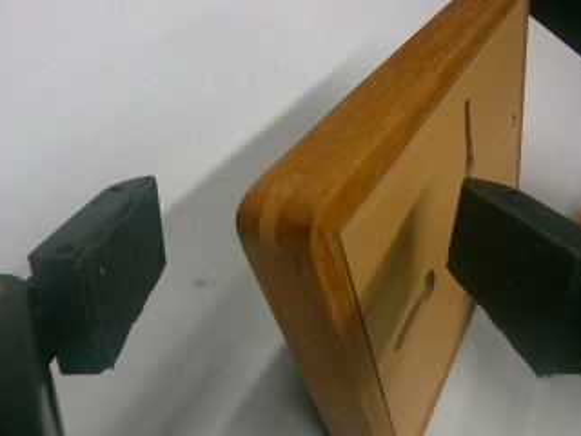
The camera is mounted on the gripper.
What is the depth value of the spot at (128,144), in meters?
Its depth is about 0.171 meters.
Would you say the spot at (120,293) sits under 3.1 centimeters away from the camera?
Nope
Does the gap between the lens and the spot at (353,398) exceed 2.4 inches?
Yep
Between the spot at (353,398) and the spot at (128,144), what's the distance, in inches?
~5.4 inches
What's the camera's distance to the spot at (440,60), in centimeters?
Roughly 10.8 centimeters from the viewpoint.
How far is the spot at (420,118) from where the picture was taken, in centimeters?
Looks like 9.2 centimeters.
